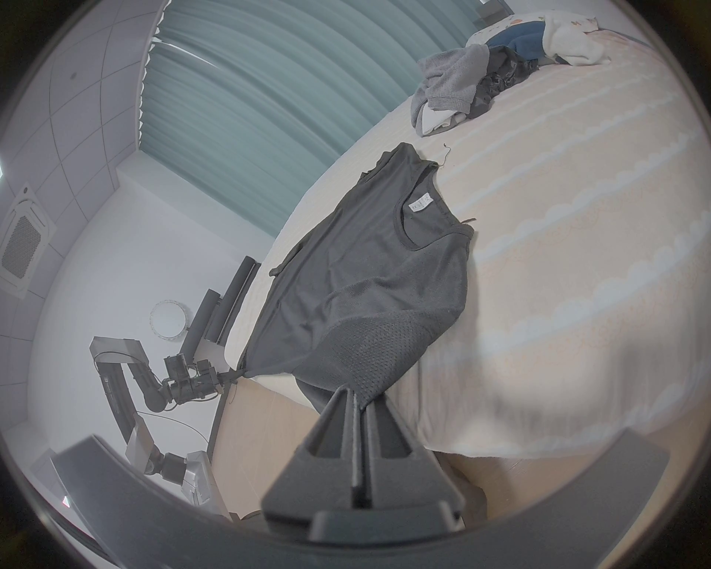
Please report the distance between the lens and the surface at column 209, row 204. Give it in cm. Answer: Approximately 206.9 cm.
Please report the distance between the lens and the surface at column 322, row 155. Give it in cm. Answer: Approximately 152.1 cm.
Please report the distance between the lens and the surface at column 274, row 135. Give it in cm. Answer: Approximately 139.0 cm.
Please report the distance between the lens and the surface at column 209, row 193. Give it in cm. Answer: Approximately 201.6 cm.
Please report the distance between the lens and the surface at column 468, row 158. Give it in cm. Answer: Approximately 21.5 cm.
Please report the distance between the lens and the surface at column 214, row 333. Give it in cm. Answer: Approximately 196.1 cm.
